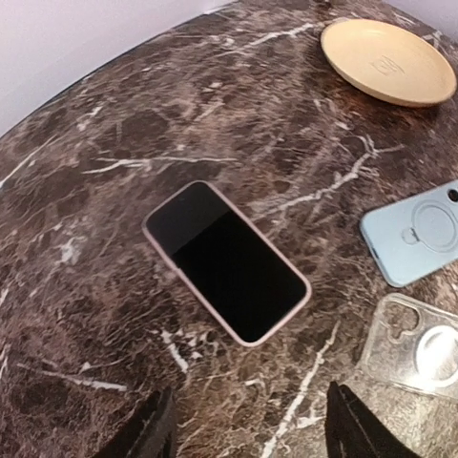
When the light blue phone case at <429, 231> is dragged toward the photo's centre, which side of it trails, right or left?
Right

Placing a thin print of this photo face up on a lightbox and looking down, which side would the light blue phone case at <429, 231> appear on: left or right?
Right

